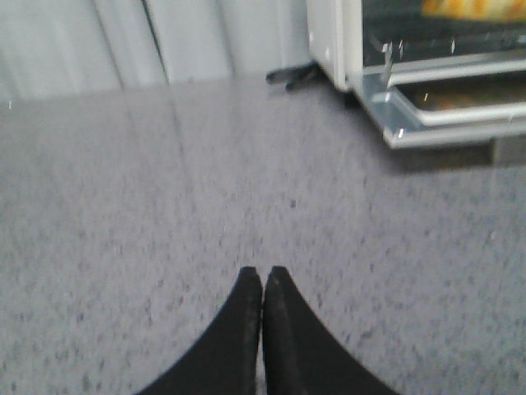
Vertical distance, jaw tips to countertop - 2.4 inches
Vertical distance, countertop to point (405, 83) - 1.1 inches
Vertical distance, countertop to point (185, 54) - 1.4 inches
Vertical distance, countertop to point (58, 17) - 4.3 inches
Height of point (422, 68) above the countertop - 1.4 inches
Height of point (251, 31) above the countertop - 2.1 inches
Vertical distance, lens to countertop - 5.7 inches
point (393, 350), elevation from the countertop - 0.0 inches
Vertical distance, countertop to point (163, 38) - 2.5 inches
